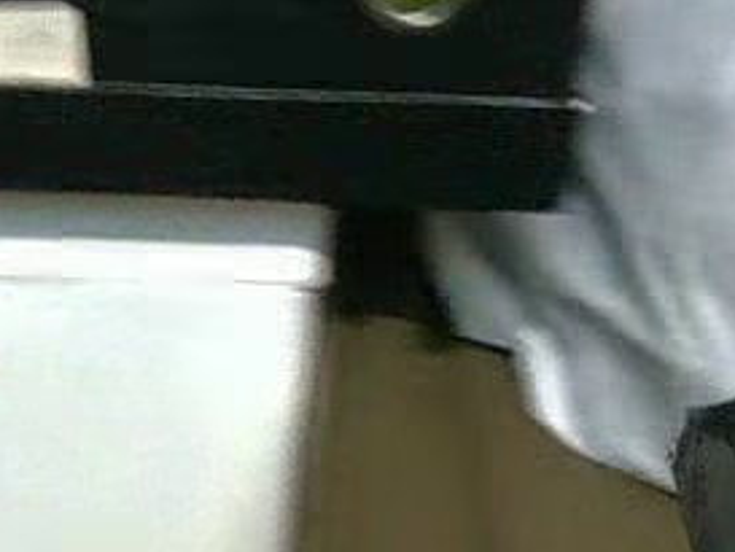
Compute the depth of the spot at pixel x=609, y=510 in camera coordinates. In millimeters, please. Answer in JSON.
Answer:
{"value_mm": 299}
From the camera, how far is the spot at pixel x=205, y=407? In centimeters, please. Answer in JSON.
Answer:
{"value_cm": 35.2}
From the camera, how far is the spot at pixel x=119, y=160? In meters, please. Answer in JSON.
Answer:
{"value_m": 0.300}
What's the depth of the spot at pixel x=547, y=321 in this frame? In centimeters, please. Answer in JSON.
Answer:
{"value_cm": 34.6}
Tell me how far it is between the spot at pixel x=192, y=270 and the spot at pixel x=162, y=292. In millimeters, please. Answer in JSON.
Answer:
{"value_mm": 12}
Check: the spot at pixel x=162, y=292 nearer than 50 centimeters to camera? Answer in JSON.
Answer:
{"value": true}
